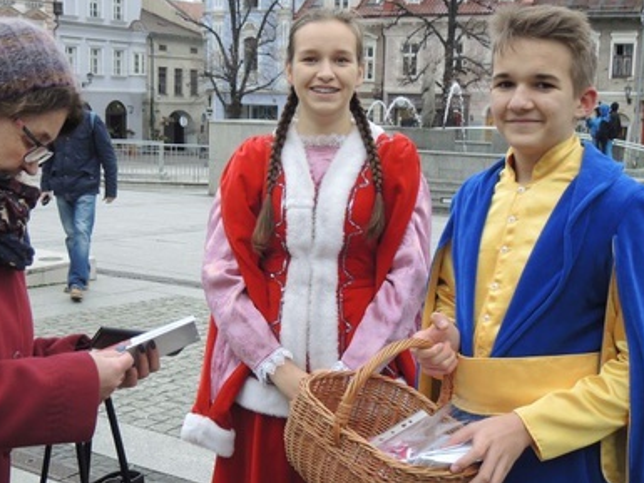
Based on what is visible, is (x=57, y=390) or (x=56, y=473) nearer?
(x=57, y=390)

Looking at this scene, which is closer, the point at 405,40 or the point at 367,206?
the point at 367,206

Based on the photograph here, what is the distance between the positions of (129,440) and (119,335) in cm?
318

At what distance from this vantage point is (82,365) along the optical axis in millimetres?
1710

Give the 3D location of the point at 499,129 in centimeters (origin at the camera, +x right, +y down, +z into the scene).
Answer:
(42, -27, 223)

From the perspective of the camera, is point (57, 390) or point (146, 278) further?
point (146, 278)

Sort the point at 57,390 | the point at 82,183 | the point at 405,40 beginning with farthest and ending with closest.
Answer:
the point at 405,40
the point at 82,183
the point at 57,390

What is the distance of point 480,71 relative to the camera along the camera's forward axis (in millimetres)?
42461

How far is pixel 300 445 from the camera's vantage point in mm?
2109

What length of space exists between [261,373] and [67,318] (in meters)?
5.76

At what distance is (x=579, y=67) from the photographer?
2148 millimetres

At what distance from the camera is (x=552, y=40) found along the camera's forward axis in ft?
6.93

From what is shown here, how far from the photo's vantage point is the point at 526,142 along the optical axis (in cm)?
217

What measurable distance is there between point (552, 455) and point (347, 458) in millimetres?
438

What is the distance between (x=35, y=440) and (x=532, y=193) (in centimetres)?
126

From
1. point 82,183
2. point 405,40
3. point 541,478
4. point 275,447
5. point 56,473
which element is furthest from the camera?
point 405,40

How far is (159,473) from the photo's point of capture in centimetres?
469

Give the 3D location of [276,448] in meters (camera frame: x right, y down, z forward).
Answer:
(-0.13, 0.61, 2.71)

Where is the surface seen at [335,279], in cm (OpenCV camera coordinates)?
(4, 12, 278)

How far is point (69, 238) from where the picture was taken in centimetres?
885

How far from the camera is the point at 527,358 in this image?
6.93ft

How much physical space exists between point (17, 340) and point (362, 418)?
900mm

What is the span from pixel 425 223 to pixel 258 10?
5164 centimetres
